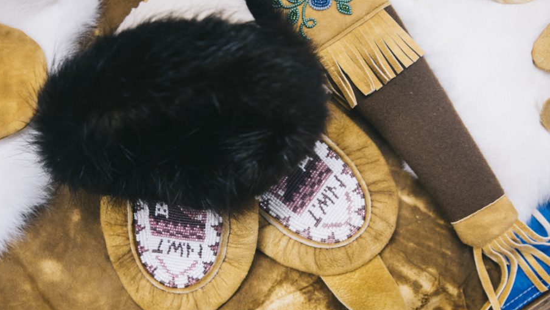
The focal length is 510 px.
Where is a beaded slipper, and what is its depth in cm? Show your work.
Pixel: (332, 204)
Opposite edges: (293, 267), (369, 138)
Apparent size = √((369 − 293)² + (267 − 138)²) = 150 px
Physical size ≈ 12.6 cm
Distance from the camera = focal length × physical size ÷ apparent size = 510 × 12.6 ÷ 150 = 42.8 cm
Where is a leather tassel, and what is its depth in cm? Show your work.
Pixel: (368, 56)
Opposite edges: (331, 77), (408, 35)
Apparent size = √((408 − 331)² + (77 − 35)²) = 88 px
Physical size ≈ 7.2 cm
Distance from the camera = focal length × physical size ÷ apparent size = 510 × 7.2 ÷ 88 = 41.7 cm
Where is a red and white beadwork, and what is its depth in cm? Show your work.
Pixel: (318, 198)
Opposite edges: (260, 196), (365, 203)
Apparent size = √((365 − 260)² + (203 − 196)²) = 105 px
Physical size ≈ 8.8 cm
Distance from the camera = focal length × physical size ÷ apparent size = 510 × 8.8 ÷ 105 = 42.7 cm
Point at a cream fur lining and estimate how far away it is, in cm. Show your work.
Pixel: (189, 7)
Opposite edges: (125, 17), (246, 3)
Apparent size = √((246 − 125)² + (17 − 3)²) = 122 px
Physical size ≈ 8.6 cm
Distance from the camera = focal length × physical size ÷ apparent size = 510 × 8.6 ÷ 122 = 36.0 cm
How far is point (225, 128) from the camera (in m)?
0.32
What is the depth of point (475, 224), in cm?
42.2
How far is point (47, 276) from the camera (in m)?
0.44
